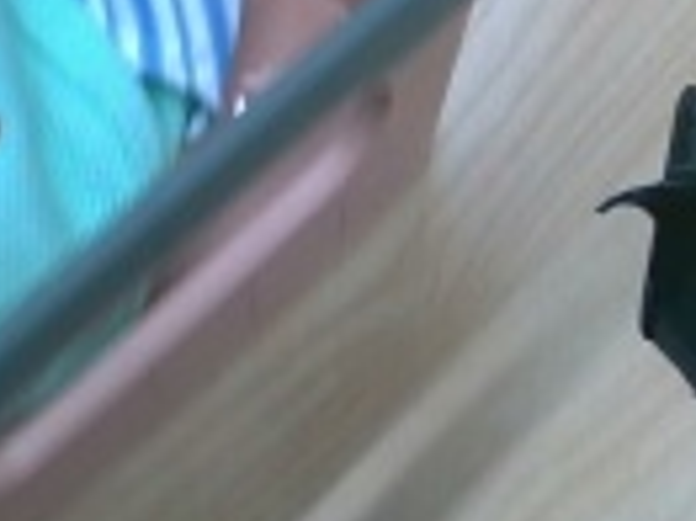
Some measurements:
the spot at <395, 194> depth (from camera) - 242 millimetres
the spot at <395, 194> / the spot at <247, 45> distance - 50 millimetres
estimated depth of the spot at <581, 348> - 232 millimetres
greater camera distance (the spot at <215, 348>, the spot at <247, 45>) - the spot at <247, 45>
